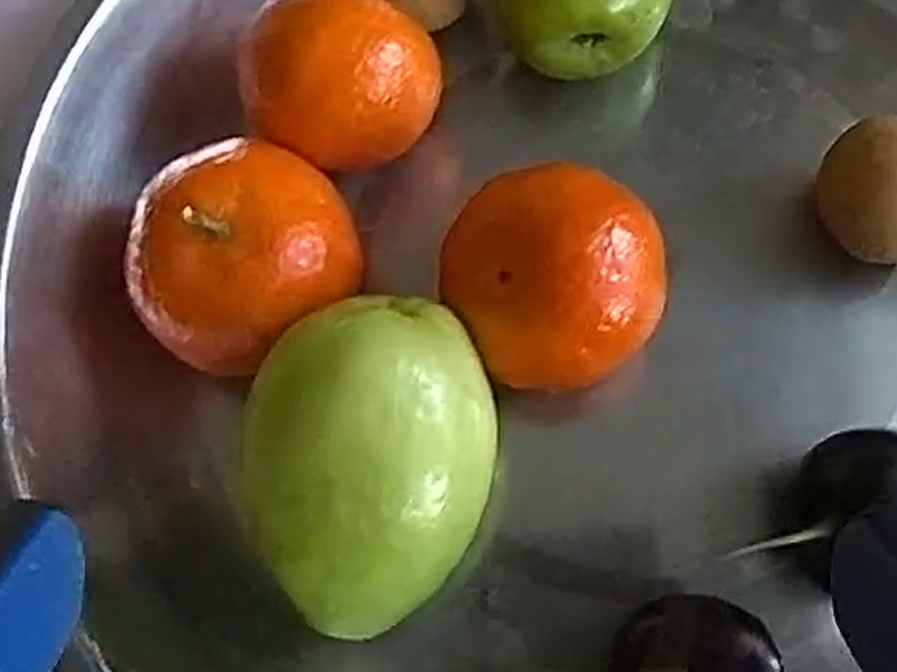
1. If the robot grabbed at the view's centre and missed the dark cherry at 693,661, on which side of the dark cherry at 693,661 did that attempt land, left or right?
left
2. If every pixel's x is replaced by image width minus x, does the dark cherry at 693,661 then sit to the left or right of the green fruit at 367,417?
left
3. Scanning this photo from bottom to top, which of the green fruit at 367,417 or the dark cherry at 693,661 do you reach last?
the green fruit
